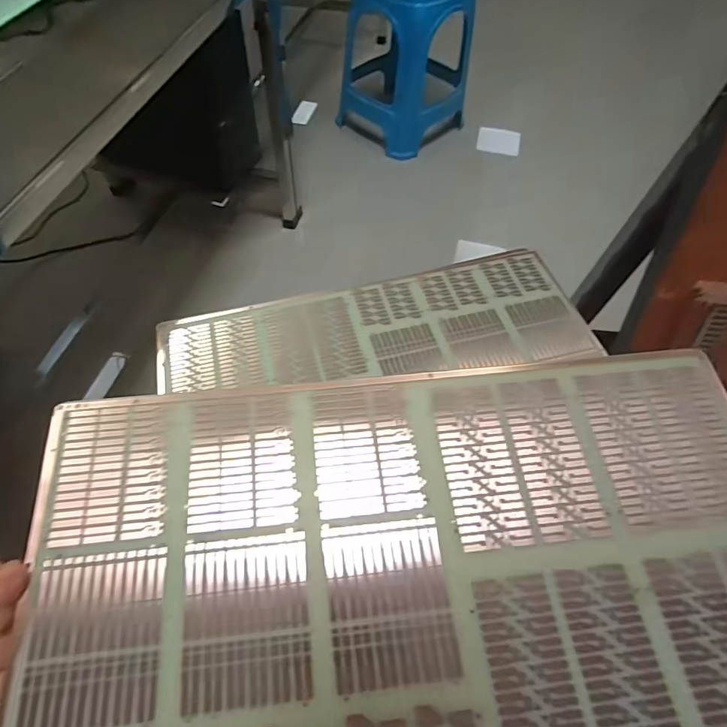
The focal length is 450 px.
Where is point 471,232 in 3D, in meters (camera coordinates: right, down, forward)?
(0.553, -0.684, 2.365)

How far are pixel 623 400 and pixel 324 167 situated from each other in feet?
6.685

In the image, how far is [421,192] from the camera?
2110 mm

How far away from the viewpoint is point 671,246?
58.0 centimetres

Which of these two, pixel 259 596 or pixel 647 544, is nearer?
pixel 259 596

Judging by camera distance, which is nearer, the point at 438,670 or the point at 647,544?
the point at 438,670

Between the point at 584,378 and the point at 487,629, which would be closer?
the point at 487,629

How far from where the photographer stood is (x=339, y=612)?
0.821 ft

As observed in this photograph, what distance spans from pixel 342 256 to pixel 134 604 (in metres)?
1.200

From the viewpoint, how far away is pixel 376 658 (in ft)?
0.795

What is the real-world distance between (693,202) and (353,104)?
131.2 centimetres

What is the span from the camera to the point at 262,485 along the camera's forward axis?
0.906ft

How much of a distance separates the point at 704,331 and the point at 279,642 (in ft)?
1.913

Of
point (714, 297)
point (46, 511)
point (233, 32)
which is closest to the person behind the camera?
point (46, 511)

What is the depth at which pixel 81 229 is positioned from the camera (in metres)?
1.276

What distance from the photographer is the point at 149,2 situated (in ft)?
1.915

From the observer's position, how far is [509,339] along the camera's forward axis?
0.492 meters

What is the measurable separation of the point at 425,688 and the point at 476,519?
91 mm

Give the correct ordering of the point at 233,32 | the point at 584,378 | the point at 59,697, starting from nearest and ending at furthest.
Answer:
the point at 59,697, the point at 584,378, the point at 233,32

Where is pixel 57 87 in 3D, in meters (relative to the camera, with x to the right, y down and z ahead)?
(-0.386, -0.347, 0.534)

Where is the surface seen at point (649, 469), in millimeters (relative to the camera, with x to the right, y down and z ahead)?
(182, 68, 302)

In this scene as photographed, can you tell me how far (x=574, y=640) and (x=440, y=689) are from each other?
0.260ft

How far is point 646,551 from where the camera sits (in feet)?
0.916
